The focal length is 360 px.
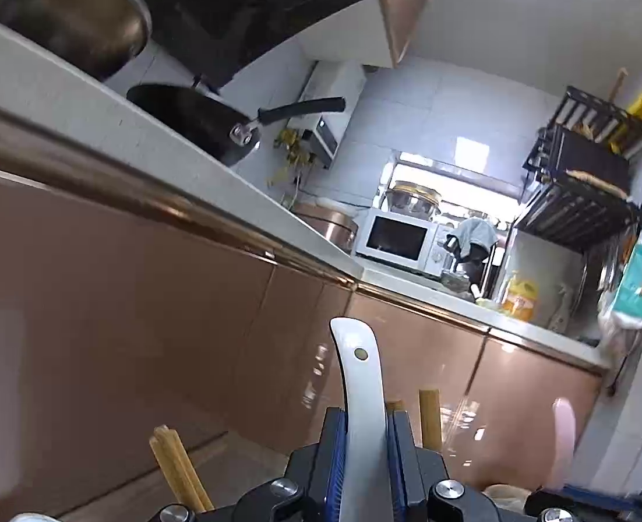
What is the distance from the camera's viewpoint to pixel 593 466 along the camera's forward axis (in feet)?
2.283

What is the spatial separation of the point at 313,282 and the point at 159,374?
1.479ft

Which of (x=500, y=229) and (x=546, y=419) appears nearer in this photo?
(x=546, y=419)

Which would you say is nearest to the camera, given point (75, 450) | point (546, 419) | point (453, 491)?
point (453, 491)

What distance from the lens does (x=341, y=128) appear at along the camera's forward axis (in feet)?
5.613

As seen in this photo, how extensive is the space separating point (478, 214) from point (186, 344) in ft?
5.413

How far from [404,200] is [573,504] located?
1.718m

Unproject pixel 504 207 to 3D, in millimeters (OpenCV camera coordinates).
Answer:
(928, -311, 1669)

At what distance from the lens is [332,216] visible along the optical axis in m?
1.507

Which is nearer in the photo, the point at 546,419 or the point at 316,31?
the point at 546,419

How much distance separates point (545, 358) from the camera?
0.924m

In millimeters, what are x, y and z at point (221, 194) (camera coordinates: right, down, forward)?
(-111, -76, 383)

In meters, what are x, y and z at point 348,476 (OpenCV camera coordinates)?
(0.007, 0.065, 0.095)

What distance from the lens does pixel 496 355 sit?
0.980 meters

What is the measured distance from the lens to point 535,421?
0.904 m

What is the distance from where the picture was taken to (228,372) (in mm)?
525

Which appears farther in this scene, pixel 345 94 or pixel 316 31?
pixel 345 94

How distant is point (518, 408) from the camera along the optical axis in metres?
0.930

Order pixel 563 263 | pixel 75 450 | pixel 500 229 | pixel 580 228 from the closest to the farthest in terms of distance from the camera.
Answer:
pixel 75 450
pixel 580 228
pixel 563 263
pixel 500 229

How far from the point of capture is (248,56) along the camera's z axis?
0.944m

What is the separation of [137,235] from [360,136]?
1.688 meters

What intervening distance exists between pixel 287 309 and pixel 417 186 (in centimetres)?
126.9

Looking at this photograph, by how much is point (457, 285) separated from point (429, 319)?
0.518m
